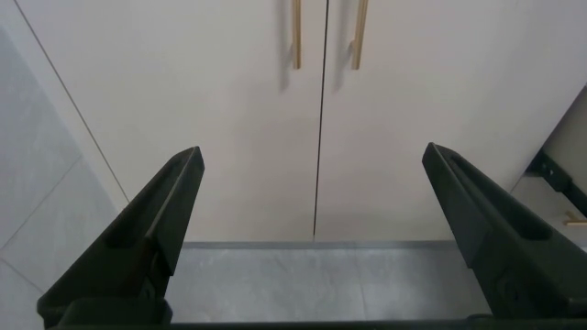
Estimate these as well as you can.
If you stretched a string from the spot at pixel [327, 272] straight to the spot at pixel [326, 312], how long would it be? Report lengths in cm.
9.8 cm
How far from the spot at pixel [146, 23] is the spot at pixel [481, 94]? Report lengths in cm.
49.9 cm
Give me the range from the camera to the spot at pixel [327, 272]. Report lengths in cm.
75.7 cm
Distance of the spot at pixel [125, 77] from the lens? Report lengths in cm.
43.1 cm
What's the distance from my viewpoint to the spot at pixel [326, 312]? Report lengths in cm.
69.1 cm
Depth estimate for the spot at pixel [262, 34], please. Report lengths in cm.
39.1 cm
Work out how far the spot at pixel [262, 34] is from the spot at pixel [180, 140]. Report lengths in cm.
23.5 cm
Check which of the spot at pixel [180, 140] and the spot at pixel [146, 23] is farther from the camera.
The spot at pixel [180, 140]
